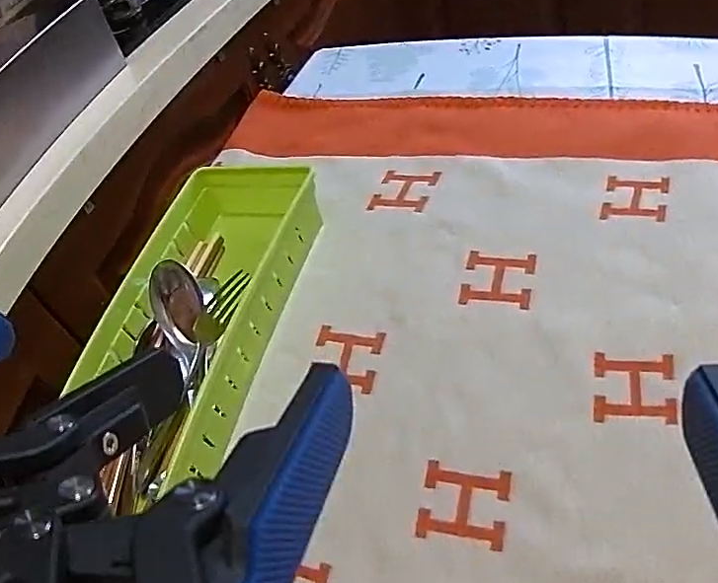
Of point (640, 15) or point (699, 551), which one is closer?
point (699, 551)

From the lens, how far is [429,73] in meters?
0.575

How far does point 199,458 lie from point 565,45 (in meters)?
0.500

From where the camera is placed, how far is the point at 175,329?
0.406m

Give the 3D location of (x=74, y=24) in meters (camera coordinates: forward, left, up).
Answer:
(0.498, 0.291, 0.238)

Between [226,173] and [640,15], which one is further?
[640,15]

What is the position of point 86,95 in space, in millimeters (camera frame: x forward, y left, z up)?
(532, 279, 177)

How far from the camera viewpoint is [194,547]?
0.079 m

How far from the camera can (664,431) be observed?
11.14 inches

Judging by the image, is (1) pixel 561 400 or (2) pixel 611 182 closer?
(1) pixel 561 400

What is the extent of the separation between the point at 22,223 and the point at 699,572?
1.672 ft

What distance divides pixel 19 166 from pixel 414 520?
17.30 inches

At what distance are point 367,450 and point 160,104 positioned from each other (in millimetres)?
396

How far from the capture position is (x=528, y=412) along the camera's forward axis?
12.57 inches

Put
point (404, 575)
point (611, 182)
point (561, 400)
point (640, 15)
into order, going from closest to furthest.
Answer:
point (404, 575) → point (561, 400) → point (611, 182) → point (640, 15)

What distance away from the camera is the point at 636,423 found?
0.959 ft

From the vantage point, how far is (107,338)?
16.05 inches

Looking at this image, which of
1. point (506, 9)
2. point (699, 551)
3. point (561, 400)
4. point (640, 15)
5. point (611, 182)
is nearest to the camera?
point (699, 551)

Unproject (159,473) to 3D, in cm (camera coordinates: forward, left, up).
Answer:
(36.3, 13.2, -11.7)

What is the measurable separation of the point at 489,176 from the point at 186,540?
0.406 m

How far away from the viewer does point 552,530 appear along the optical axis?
0.274 meters

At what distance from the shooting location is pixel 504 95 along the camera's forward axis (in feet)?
1.697
